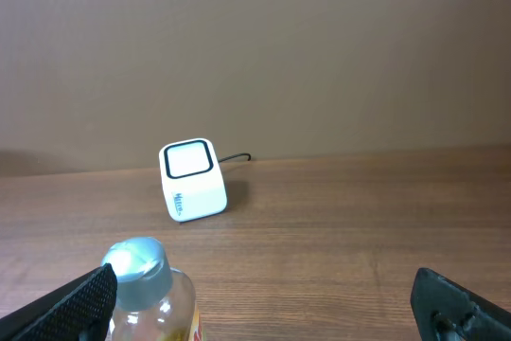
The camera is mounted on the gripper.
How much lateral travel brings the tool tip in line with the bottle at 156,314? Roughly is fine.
5 centimetres to the left or so.

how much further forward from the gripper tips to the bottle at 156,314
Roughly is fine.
About 4 centimetres along the axis.

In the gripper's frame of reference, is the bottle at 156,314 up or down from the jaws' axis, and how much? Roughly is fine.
You'd move 6 centimetres down.

